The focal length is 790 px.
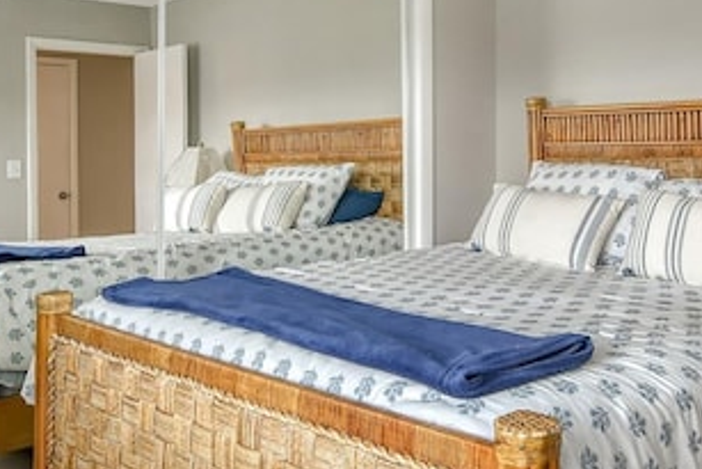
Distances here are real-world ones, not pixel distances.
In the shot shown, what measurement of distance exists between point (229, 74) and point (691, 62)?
1.93m

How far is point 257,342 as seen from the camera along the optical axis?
1756 mm

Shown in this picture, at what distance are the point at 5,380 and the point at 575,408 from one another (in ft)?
6.74

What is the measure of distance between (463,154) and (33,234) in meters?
1.95

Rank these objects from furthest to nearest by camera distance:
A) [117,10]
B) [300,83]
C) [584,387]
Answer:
[300,83]
[117,10]
[584,387]

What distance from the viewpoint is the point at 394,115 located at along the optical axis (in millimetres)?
3626

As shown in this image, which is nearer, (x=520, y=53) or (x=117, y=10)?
(x=117, y=10)

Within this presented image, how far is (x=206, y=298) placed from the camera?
2.06 m

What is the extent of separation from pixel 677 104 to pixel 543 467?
8.25 feet

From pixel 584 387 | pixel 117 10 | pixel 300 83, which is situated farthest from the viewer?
pixel 300 83

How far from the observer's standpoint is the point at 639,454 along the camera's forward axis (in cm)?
134

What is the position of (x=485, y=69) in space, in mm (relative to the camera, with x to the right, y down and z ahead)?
(691, -842, 3953)

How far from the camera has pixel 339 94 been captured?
3.48 meters

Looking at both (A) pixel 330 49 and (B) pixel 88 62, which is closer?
(B) pixel 88 62

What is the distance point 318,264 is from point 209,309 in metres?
1.23

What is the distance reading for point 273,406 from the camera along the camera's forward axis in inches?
61.8

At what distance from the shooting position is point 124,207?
2970 millimetres

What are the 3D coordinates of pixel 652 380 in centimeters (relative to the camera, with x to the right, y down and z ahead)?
(58, 28, 149)

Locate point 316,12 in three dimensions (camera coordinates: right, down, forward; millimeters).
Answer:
(-141, -940, 3331)

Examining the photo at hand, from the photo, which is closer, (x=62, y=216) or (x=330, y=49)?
(x=62, y=216)

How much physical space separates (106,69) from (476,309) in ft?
5.25

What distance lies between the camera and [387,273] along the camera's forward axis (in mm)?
2767

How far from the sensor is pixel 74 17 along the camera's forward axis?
2.76m
